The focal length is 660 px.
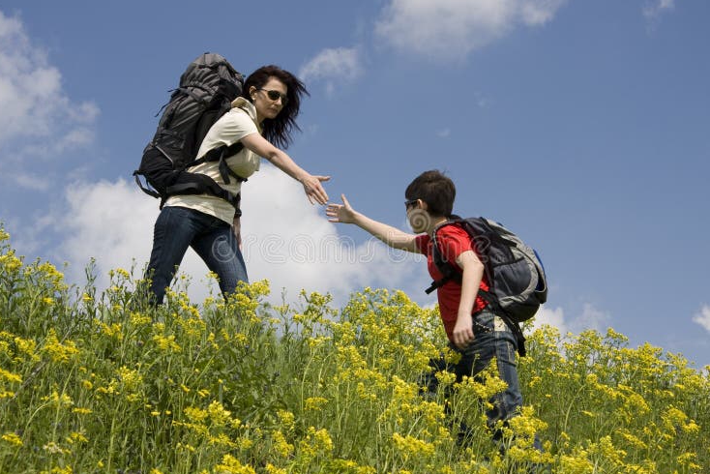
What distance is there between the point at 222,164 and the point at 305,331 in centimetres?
153

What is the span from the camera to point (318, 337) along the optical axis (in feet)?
16.0

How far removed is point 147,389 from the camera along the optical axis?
12.1 feet

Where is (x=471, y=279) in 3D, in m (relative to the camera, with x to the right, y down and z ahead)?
(0.78, 0.28, 4.40)

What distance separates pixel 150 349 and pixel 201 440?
62cm

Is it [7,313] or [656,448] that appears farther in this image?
[656,448]

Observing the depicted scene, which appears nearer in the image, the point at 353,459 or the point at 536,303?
the point at 353,459

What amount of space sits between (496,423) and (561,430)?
6.37ft

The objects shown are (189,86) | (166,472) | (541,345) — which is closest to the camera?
(166,472)

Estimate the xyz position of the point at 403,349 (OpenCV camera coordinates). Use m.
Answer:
(0.39, 0.90, 5.25)

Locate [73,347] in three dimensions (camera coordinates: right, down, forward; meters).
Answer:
(-1.46, 0.57, 3.42)

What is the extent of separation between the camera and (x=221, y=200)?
5301 millimetres

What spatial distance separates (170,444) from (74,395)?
609 millimetres

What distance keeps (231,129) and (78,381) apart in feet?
7.61

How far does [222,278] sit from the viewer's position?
5424 mm

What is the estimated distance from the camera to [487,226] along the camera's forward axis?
192 inches

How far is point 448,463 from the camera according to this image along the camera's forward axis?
393 centimetres

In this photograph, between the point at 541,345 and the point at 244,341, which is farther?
the point at 541,345

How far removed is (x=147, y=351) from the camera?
3871 millimetres

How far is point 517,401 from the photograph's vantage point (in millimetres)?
4565

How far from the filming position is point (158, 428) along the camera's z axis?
3639 millimetres

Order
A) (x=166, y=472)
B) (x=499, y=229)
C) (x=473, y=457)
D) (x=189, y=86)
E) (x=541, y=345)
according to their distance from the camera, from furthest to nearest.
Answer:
(x=541, y=345)
(x=189, y=86)
(x=499, y=229)
(x=473, y=457)
(x=166, y=472)

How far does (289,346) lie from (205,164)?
1620mm
